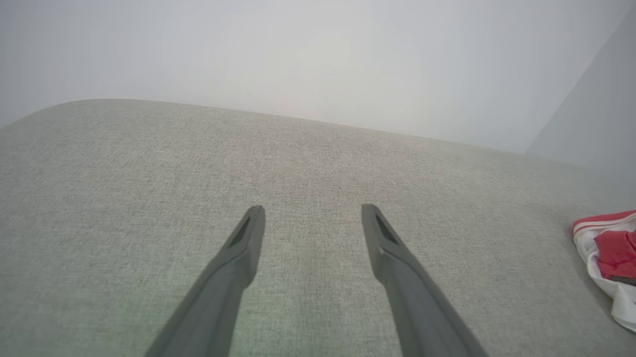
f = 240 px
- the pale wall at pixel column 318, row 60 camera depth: 48.5 centimeters
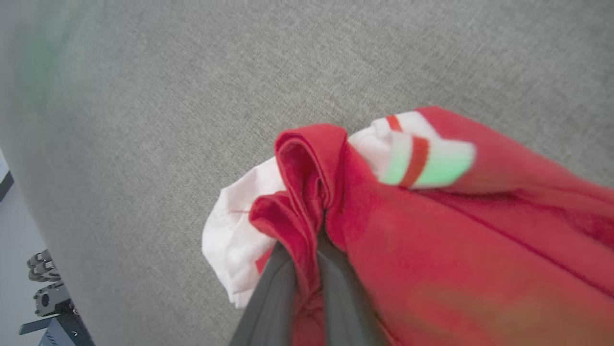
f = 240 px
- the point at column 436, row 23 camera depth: 10.5 centimeters
